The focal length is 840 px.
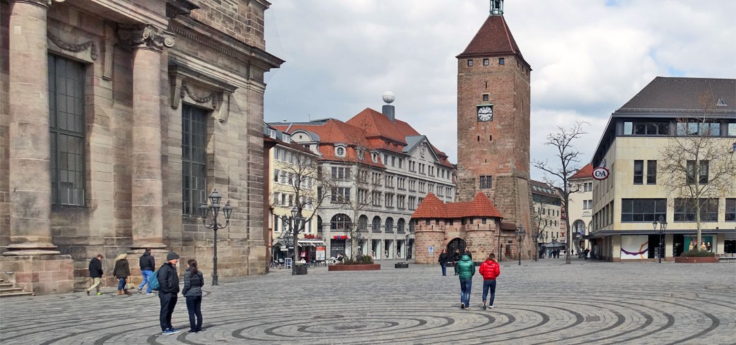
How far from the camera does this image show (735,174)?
227 ft

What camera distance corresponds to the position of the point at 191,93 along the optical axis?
38.0 m

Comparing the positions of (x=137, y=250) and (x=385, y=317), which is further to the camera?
(x=137, y=250)

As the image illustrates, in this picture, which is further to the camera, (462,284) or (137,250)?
(137,250)

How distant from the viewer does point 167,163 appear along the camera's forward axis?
35031 mm

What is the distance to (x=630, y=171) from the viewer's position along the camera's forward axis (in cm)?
7338

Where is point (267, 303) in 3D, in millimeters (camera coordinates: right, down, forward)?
(-2737, 3572, 22891)

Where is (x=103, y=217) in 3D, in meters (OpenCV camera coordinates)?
(-9.87, 1.68, 31.38)

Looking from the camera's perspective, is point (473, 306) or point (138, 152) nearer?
point (473, 306)

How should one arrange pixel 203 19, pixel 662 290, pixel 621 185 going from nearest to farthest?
pixel 662 290, pixel 203 19, pixel 621 185

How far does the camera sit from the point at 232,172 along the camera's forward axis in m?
41.2

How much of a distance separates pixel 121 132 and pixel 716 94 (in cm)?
6316

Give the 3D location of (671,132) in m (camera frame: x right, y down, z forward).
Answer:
(26.56, -3.47, 73.69)

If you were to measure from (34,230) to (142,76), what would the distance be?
8.42 m

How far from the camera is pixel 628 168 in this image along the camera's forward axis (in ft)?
241

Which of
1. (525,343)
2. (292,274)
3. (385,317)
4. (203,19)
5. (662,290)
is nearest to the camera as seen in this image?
(525,343)

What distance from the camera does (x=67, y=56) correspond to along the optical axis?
1182 inches

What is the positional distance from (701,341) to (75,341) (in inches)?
412

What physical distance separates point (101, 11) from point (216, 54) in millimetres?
9991

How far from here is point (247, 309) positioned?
2109 cm

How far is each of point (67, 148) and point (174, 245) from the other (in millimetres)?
7512

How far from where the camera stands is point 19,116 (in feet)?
84.6

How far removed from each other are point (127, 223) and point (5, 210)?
21.0ft
